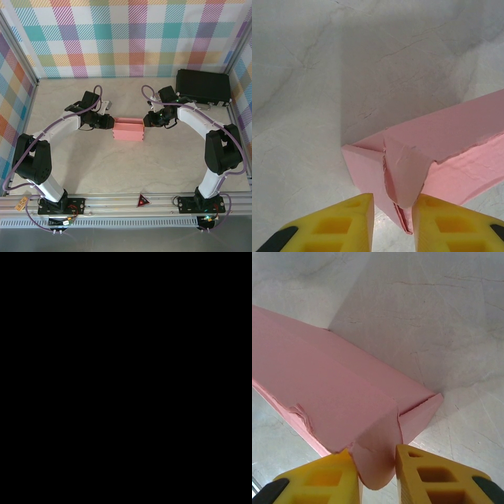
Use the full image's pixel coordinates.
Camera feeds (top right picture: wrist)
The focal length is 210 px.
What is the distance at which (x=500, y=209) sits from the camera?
266 mm

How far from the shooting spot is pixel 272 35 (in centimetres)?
17.5

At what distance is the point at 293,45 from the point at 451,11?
0.615 ft

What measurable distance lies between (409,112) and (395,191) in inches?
5.17

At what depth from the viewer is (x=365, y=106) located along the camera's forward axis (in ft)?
0.664

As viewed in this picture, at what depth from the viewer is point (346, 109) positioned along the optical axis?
196 millimetres

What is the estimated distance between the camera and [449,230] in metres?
0.070

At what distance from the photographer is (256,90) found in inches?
6.72

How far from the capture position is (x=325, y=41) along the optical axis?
0.625 ft

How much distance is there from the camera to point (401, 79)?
21.7 cm

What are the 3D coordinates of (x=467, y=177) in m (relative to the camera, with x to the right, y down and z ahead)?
(0.053, 0.030, 0.119)

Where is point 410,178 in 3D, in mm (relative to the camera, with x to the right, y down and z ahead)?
(14, 23, 90)

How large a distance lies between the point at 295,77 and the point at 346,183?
0.343 ft

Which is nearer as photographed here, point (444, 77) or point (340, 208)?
point (340, 208)

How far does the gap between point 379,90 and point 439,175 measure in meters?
0.120

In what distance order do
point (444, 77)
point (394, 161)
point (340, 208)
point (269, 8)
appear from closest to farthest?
point (340, 208)
point (394, 161)
point (269, 8)
point (444, 77)

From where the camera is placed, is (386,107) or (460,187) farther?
(386,107)

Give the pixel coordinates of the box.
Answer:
(478, 126)
